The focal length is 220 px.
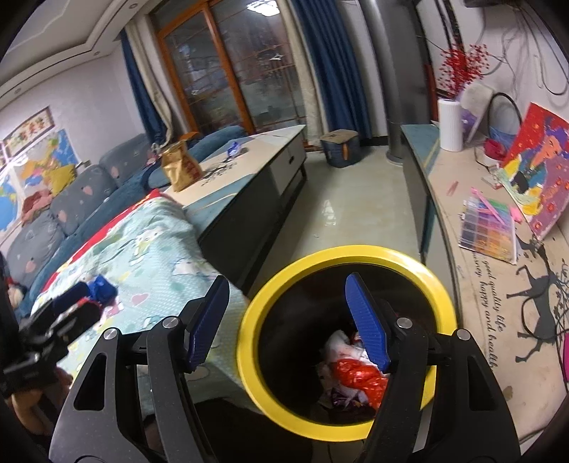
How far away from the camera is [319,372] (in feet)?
1.200

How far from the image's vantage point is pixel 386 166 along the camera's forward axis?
1.516 m

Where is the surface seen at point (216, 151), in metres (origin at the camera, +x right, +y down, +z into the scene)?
(-0.532, -0.591, 1.602)

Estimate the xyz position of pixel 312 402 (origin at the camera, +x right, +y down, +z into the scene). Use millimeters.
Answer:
(55, 351, 331)

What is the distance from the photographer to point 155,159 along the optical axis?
2.417 metres

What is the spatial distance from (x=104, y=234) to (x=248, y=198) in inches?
24.07

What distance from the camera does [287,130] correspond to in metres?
1.462

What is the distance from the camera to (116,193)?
188.6 cm

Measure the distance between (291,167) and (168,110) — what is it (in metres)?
2.034

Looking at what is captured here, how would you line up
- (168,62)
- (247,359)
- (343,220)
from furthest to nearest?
(168,62)
(343,220)
(247,359)

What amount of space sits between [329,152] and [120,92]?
3.409 metres

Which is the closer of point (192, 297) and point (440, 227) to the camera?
point (192, 297)

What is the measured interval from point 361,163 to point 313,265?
5.082 feet

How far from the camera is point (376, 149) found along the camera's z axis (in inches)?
70.26

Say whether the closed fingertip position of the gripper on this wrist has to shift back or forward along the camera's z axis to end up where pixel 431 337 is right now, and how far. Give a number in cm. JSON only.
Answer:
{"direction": "back", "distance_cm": 6.3}

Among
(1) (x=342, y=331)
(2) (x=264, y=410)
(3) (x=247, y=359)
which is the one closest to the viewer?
(2) (x=264, y=410)

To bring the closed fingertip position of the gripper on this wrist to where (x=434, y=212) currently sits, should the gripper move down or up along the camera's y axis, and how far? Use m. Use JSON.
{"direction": "up", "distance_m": 0.075}

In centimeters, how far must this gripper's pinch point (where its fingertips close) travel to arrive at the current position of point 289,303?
21.0

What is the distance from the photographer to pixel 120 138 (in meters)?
2.430

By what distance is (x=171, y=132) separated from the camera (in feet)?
7.504

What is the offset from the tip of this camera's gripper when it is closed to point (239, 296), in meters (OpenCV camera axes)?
(-0.067, 0.066, 0.177)

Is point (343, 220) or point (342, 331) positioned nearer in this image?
point (342, 331)

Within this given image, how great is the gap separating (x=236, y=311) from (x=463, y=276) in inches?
14.97

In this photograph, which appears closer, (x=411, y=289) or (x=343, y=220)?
(x=411, y=289)

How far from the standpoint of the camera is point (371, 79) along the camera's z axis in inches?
57.54

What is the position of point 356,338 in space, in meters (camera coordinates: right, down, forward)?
(0.147, 0.227, 0.386)

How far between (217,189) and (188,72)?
2.319 m
